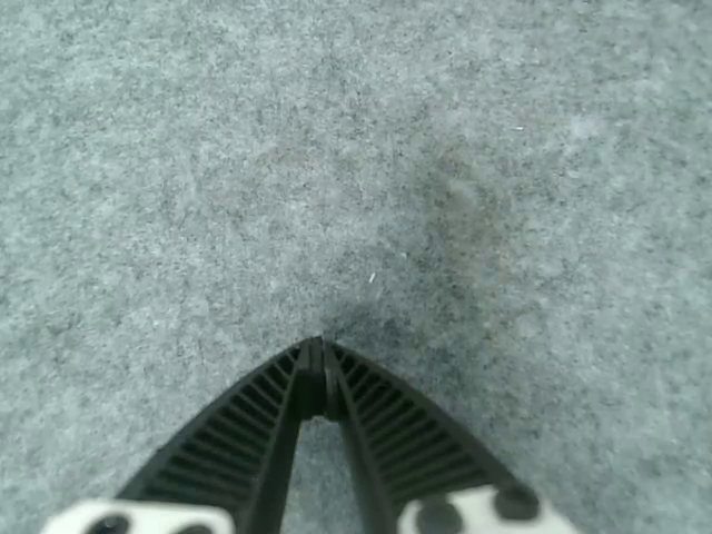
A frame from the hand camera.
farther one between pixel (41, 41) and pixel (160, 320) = pixel (41, 41)
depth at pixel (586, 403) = 157 millimetres
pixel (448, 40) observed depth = 201 millimetres
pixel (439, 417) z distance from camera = 94 millimetres
